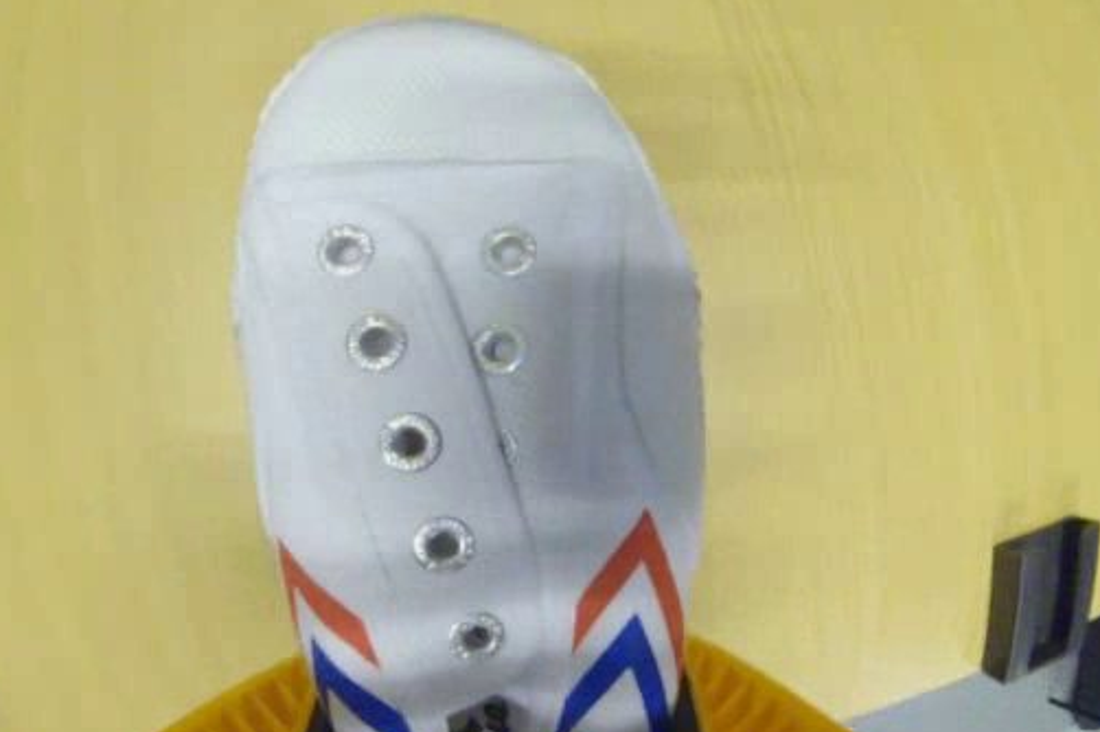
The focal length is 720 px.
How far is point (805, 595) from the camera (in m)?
0.242
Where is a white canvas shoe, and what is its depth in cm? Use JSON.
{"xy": [461, 257], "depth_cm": 9.4}
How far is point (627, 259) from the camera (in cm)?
9.8
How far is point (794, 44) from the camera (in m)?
0.248
